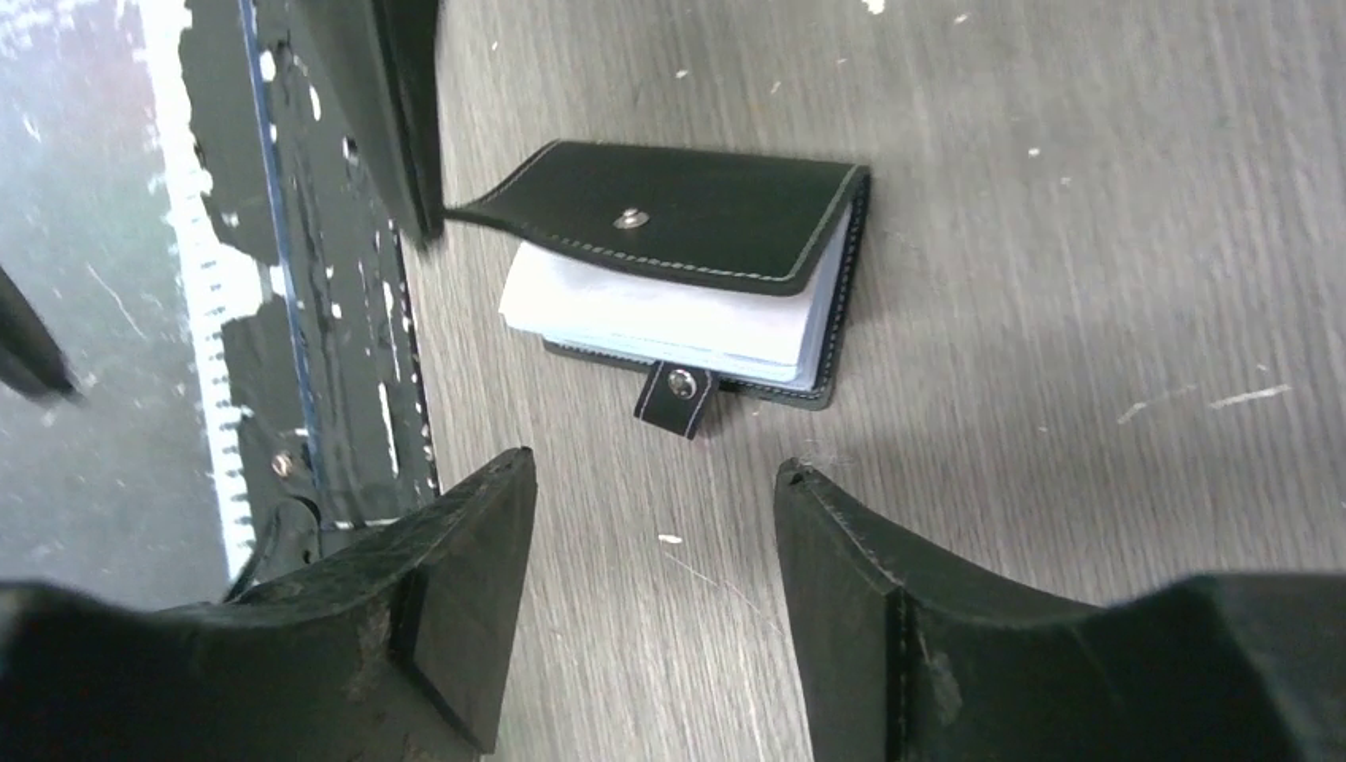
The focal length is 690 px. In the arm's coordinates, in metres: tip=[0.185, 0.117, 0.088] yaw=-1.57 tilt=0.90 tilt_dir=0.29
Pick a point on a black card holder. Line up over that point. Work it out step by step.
Black card holder: at (675, 215)
Going straight down, the gripper lands at: (739, 437)
Offset right in the image ≈ -0.004 m
Offset up in the image ≈ 0.062 m
Image right, in the arm's axes = (cos(yaw), sin(yaw)) = (cos(-1.57), sin(-1.57)) = (0.001, -1.000)
Image up, in the arm's axes = (-sin(yaw), cos(yaw)) = (1.000, 0.001)
Move = offset right × image right + offset up × image up = -0.004 × (0.001, -1.000) + 0.062 × (1.000, 0.001) = (0.062, 0.004) m
New position = tip + move = (0.185, 0.117) + (0.062, 0.004) = (0.247, 0.121) m
Length of the move = √(0.062² + 0.004²) = 0.062 m
Already lined up (within 0.02 m)? 0.062 ≥ 0.02, so no
